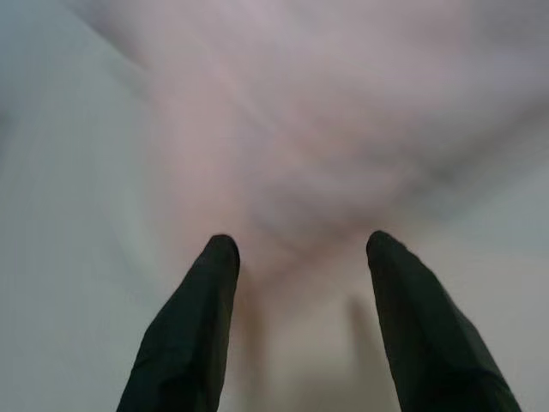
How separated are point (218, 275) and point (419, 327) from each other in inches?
1.72

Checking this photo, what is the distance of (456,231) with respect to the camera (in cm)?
18.9

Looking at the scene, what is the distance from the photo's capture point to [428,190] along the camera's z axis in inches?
7.95

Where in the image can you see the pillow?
[300,111]

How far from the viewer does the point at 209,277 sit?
0.078m

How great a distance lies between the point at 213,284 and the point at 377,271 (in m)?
0.045

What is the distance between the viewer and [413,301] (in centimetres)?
7.3

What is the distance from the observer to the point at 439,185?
0.660 ft

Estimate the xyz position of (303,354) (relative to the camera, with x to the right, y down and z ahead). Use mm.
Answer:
(16, 87, 204)

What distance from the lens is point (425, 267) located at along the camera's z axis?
0.084 meters

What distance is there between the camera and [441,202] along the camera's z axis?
198mm

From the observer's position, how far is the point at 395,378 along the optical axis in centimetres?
7.6

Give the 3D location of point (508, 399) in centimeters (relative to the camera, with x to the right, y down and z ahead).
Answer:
(4.2, 3.5, 6.2)
